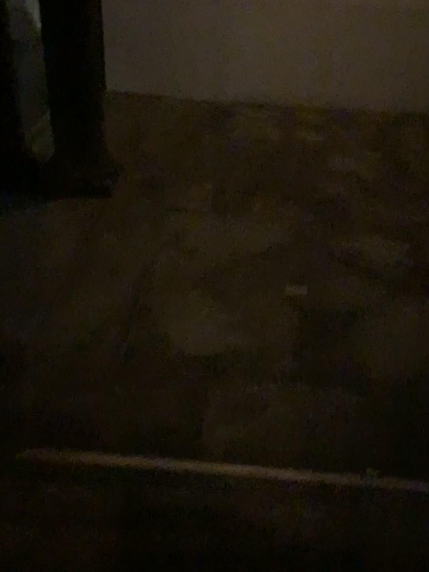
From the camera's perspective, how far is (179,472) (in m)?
2.46

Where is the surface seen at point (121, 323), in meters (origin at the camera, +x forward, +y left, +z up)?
(3.71, 0.53, -0.22)

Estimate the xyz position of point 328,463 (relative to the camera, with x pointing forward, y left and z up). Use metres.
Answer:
(2.69, -0.48, -0.76)

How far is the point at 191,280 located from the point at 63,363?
42.2 inches

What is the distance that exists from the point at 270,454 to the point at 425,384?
1049 millimetres

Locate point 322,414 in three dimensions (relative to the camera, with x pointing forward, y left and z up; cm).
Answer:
(309, -52, -63)

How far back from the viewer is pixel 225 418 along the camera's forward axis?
3.06 metres

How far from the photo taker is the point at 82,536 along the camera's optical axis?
6.43 ft

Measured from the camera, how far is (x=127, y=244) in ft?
14.8

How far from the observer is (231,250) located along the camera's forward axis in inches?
176

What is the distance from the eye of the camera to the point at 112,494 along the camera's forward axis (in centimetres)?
225

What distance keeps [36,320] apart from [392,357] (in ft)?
6.63

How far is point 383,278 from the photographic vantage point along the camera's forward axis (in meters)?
4.22

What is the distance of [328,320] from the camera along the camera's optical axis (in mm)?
3794

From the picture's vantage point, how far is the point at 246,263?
4341 millimetres
